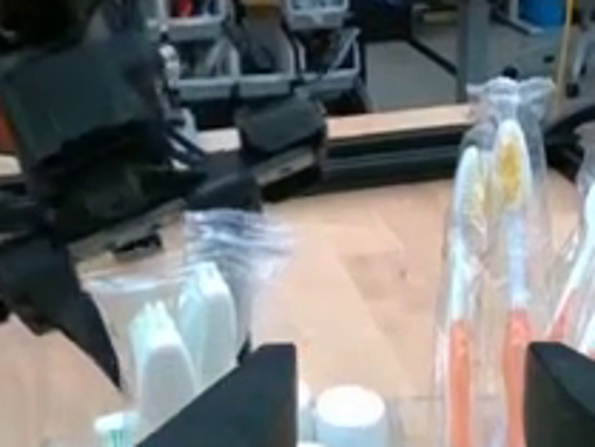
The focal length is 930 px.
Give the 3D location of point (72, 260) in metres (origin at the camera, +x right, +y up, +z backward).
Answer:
(-0.089, -0.014, -0.367)

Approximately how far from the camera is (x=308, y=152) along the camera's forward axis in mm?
398

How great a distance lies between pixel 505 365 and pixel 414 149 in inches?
18.01

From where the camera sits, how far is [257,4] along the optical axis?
242.9 centimetres

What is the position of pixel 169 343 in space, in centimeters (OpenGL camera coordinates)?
(-2.9, -2.7, -20.9)

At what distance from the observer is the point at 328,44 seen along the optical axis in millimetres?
2468

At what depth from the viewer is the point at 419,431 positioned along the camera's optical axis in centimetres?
44.3

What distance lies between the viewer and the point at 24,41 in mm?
346

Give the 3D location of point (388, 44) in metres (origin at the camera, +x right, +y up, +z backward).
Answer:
(0.391, 0.769, -3.940)

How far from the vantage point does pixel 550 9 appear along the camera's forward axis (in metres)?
3.832

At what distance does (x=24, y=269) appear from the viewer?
36.0 centimetres

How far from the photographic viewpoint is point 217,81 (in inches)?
93.88

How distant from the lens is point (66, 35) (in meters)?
0.342
